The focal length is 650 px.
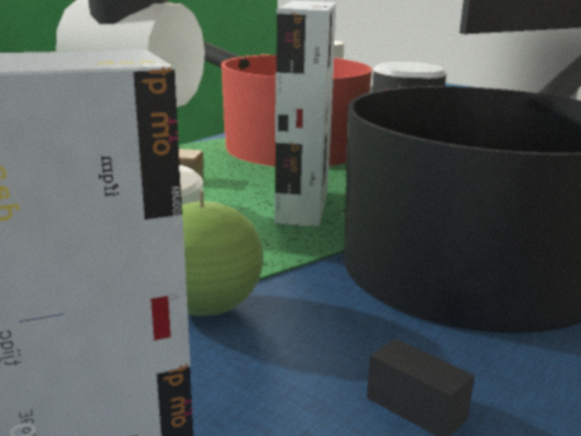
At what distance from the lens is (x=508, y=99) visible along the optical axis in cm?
52.6

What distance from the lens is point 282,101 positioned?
0.512m

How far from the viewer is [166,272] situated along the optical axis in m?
0.228

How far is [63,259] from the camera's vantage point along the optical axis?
0.212 metres

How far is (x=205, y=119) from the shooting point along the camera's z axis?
1.316 meters

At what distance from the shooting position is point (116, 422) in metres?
0.242

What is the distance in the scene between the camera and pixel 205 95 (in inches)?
51.20

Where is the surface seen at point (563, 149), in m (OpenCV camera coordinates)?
(0.217, -0.054, 0.508)

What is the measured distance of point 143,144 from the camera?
0.687ft

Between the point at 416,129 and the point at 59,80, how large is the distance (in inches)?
15.19

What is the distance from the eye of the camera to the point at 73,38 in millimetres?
485

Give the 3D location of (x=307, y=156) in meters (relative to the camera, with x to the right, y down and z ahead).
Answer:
(0.014, -0.050, 0.526)

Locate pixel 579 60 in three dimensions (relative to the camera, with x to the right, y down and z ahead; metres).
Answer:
(0.258, -0.141, 0.576)
